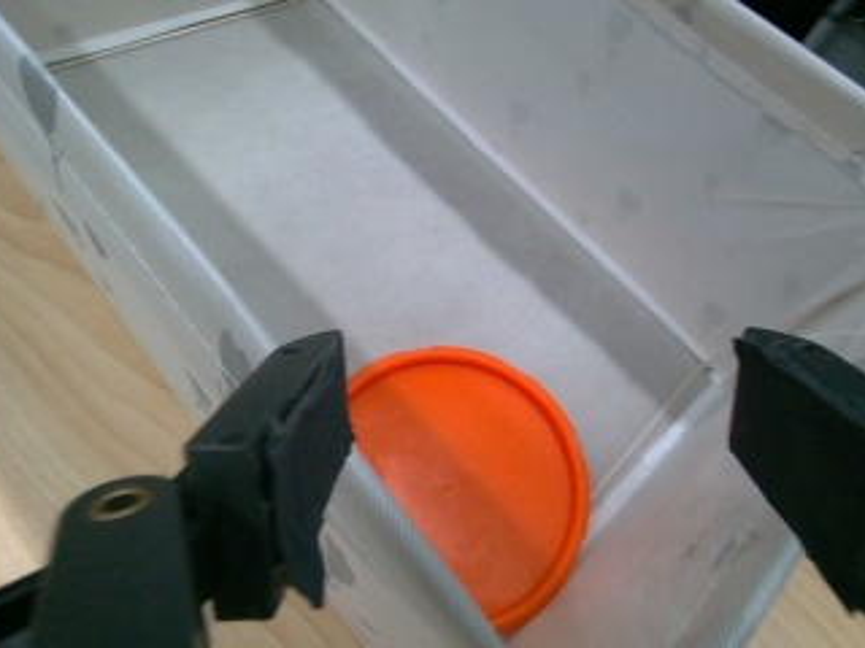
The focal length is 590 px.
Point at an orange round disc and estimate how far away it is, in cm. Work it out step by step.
Pixel: (471, 473)
Endpoints: (402, 352), (569, 575)
Apparent size = sqrt((569 - 402)**2 + (575 - 352)**2) = 279 px
Physical size ~ 14.6 cm
Depth = focal length * physical size / apparent size = 590 * 14.6 / 279 = 30.9 cm
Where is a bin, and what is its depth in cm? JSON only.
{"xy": [328, 176], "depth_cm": 40.1}
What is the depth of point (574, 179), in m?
0.41
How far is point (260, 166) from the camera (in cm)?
39.2
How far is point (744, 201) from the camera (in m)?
0.33
